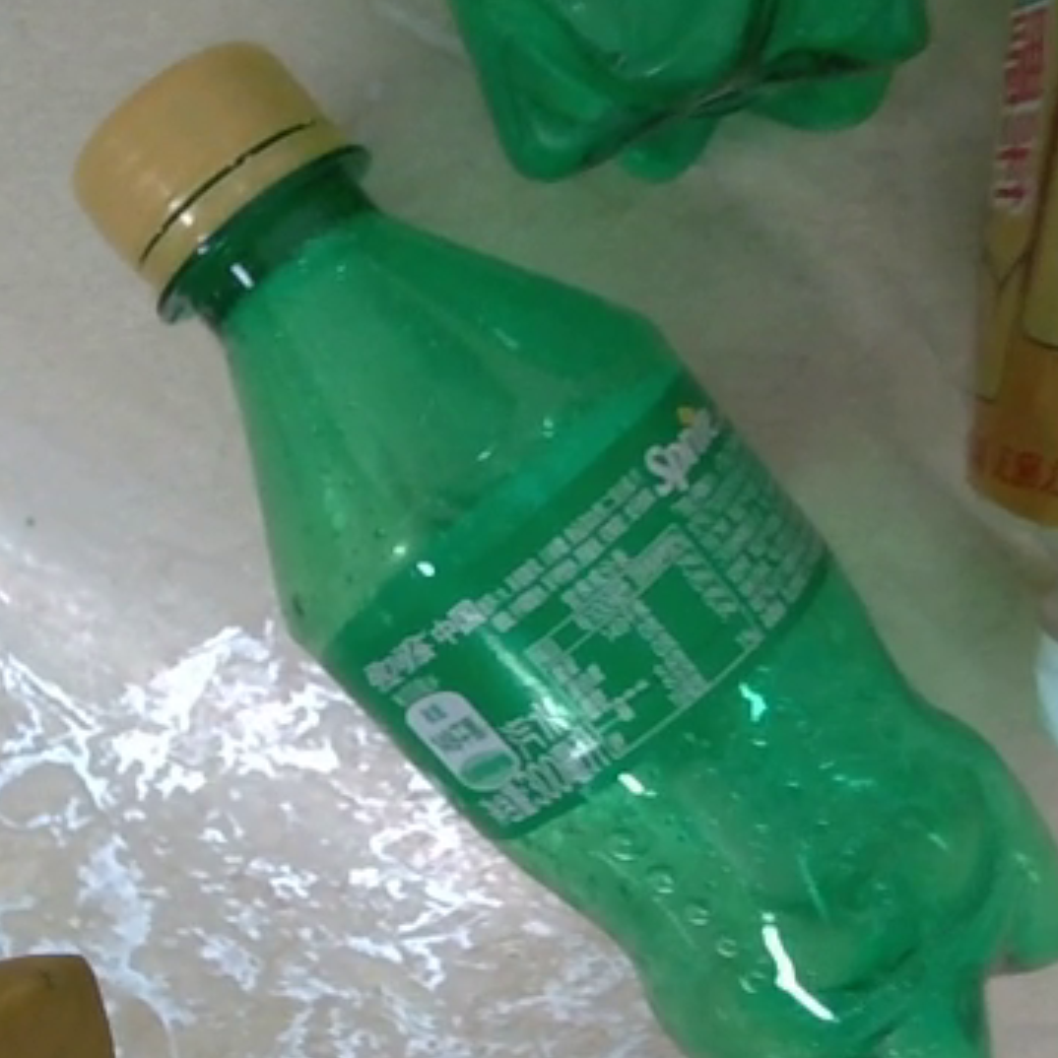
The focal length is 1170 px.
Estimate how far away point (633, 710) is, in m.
0.130
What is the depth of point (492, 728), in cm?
13.2
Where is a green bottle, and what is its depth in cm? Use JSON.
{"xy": [536, 557], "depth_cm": 12.5}
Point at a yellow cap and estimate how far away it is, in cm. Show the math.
Position in the image: (226, 122)
Edge pixels: (101, 229), (293, 77)
Size in pixels = sqrt((293 - 101)**2 + (229 - 77)**2) = 245 px
True size ~ 2.9 cm
Distance = focal length * true size / size in pixels = 1170 * 2.9 / 245 = 13.8 cm
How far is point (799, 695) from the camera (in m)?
0.137
